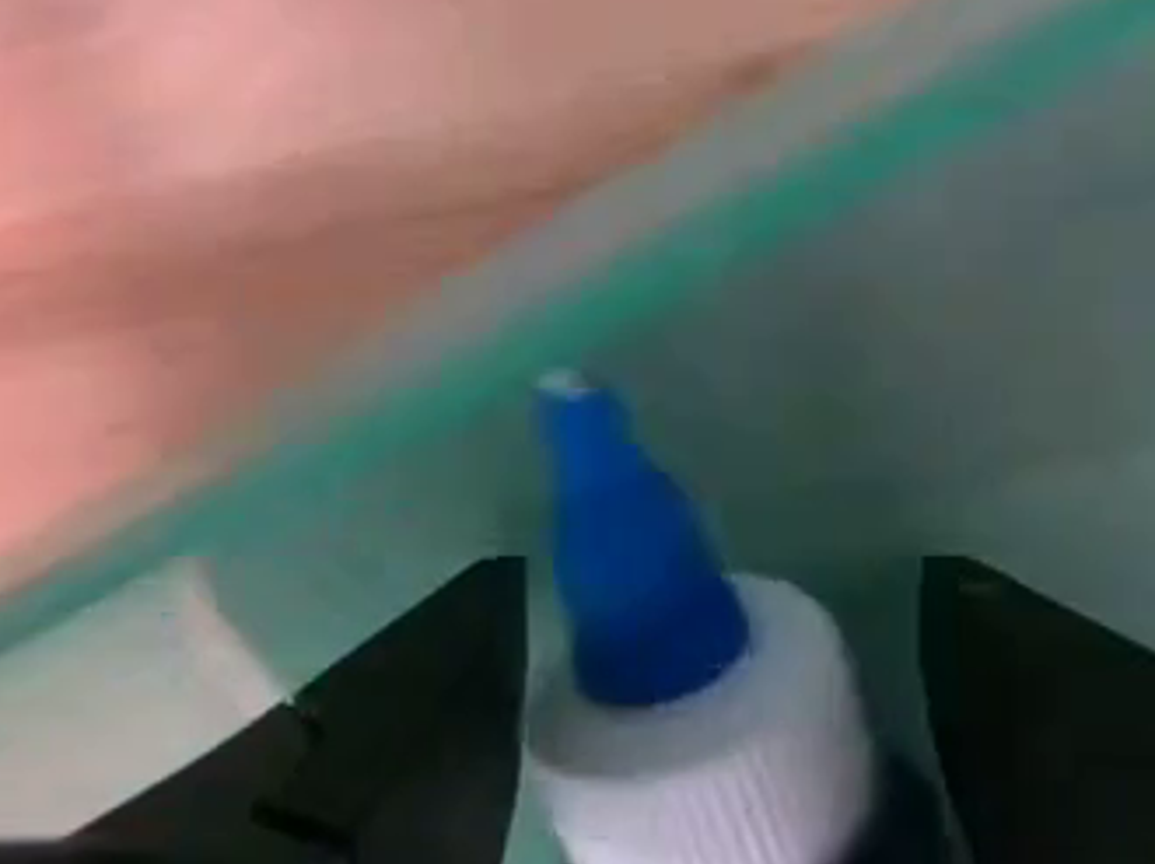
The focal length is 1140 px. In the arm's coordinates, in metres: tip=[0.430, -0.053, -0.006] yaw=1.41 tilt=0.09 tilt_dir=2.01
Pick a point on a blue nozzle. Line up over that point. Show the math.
Blue nozzle: pixel (607, 561)
Going straight down, the gripper lands at: (737, 600)
Offset right in the image ≈ -0.013 m
Offset up in the image ≈ 0.009 m
Image right, in the arm's axes = (cos(yaw), sin(yaw)) = (cos(1.41), sin(1.41)) = (0.160, 0.987)
Image up, in the arm's axes = (-sin(yaw), cos(yaw)) = (-0.987, 0.160)
Move = offset right * image right + offset up * image up = -0.013 * (0.160, 0.987) + 0.009 * (-0.987, 0.160) = (-0.011, -0.011) m
New position = tip + move = (0.430, -0.053) + (-0.011, -0.011) = (0.419, -0.064) m
Length of the move = sqrt((-0.011)^2 + (-0.011)^2) = 0.016 m
Lined up to begin with (within 0.02 m)? 0.016 < 0.02, so yes
